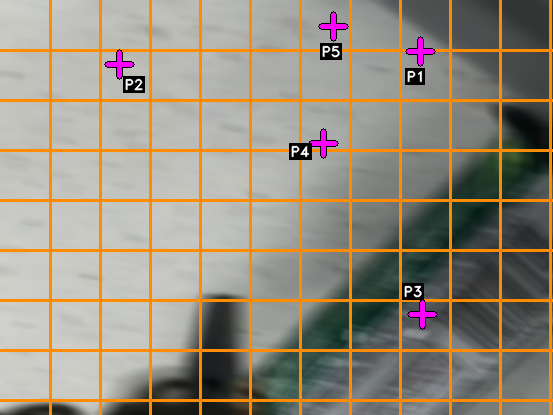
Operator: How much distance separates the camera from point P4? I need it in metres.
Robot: 0.182 meters
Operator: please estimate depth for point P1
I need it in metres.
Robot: 0.175 meters
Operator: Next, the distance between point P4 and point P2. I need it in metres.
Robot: 0.052 meters
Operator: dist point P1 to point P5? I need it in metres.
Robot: 0.022 meters
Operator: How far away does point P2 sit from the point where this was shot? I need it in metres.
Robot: 0.174 meters
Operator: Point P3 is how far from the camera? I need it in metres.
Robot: 0.176 meters
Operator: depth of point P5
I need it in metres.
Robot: 0.172 meters
